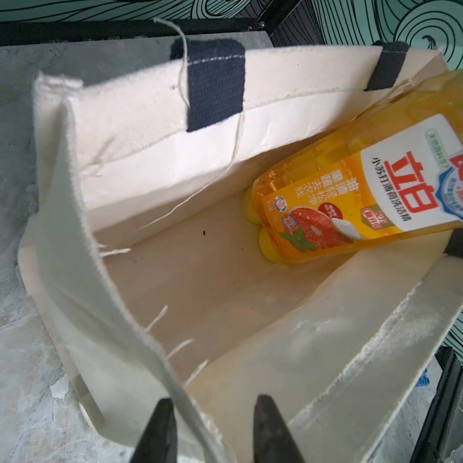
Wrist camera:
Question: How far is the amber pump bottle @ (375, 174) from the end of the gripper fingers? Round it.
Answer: ~19 cm.

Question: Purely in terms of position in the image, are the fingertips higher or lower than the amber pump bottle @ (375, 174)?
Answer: Lower.

